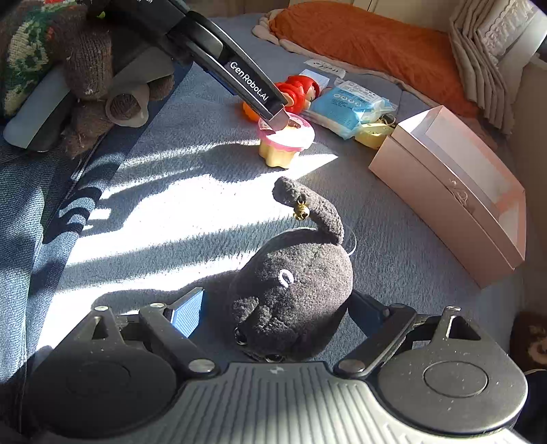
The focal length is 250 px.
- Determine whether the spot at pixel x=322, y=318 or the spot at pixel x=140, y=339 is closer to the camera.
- the spot at pixel x=140, y=339
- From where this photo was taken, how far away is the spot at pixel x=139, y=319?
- 8.1 centimeters
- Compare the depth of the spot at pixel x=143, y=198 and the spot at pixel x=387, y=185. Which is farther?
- the spot at pixel x=387, y=185
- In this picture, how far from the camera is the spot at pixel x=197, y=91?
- 31.7 centimeters
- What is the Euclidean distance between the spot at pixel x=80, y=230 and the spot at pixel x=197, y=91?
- 25.0 centimeters
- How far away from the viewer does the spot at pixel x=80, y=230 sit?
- 17.7 centimeters
